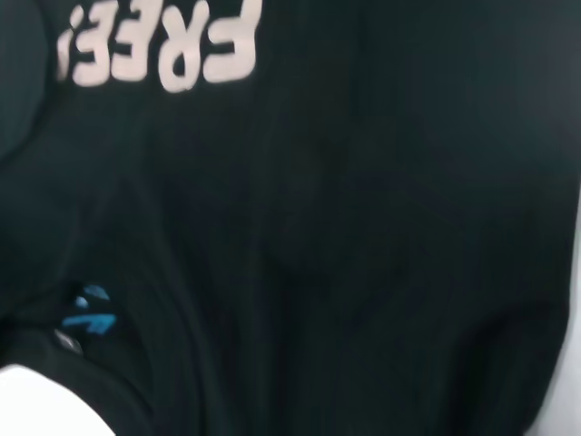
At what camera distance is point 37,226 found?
360 mm

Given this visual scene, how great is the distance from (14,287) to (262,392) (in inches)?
8.15

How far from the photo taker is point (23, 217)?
37.0 centimetres

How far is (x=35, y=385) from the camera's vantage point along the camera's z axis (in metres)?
0.342

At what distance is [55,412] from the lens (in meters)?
0.328

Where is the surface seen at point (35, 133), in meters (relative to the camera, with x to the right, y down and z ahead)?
(-0.177, -0.059, 0.378)

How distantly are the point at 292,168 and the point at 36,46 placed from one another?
24.8 centimetres

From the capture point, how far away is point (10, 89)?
15.90 inches

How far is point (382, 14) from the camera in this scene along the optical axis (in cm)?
23.6

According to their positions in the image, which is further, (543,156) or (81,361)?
(81,361)

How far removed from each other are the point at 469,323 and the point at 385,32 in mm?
124

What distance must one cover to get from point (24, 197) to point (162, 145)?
129 millimetres

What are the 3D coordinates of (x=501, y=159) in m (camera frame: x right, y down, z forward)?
(0.074, -0.022, 0.201)

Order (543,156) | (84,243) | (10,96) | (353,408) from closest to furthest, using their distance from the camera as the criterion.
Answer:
(543,156), (353,408), (84,243), (10,96)

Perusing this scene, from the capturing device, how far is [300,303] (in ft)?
0.809

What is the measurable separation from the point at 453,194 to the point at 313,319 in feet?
0.267

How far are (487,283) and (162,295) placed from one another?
168mm

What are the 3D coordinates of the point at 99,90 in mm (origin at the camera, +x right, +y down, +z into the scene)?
(-123, -80, 345)

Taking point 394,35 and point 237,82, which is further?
point 237,82

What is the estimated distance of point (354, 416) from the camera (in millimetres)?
228

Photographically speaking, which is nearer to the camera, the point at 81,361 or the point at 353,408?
the point at 353,408

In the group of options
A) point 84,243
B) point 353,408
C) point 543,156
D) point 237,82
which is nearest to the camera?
point 543,156

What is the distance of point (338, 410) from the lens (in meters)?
0.233
